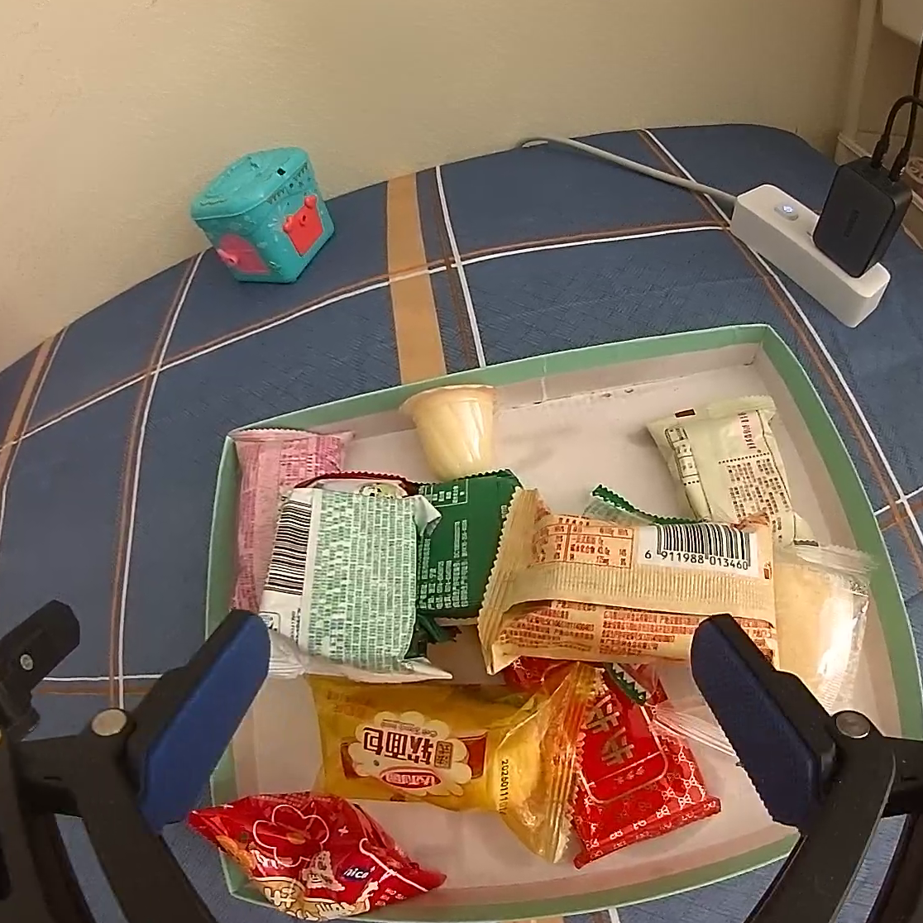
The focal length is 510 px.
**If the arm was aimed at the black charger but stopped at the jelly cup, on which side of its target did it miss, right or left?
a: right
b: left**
b

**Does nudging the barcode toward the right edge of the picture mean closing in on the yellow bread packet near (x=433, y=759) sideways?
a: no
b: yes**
a

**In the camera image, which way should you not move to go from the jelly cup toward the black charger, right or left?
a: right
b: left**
b

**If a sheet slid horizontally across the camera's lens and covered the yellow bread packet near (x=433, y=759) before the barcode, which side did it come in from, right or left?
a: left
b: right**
a

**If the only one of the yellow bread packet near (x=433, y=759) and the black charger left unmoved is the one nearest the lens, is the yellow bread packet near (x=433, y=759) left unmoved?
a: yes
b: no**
a

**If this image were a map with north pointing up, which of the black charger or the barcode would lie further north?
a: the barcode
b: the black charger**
b

